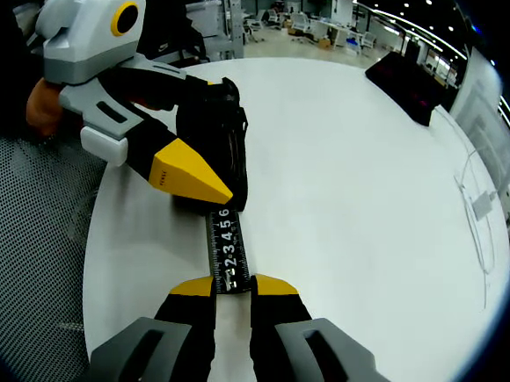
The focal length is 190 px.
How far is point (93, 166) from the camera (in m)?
0.208
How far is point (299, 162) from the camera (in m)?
0.181
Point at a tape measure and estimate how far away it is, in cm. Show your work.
Pixel: (227, 252)
Edge pixels: (209, 254), (243, 248)
Span in pixels = √((243 - 209)² + (254 - 248)²) = 35 px
Physical span ≈ 2.2 cm
Distance from the camera = focal length × physical span / span in pixels = 190 × 2.2 / 35 = 11.9 cm
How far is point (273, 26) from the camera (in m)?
3.290
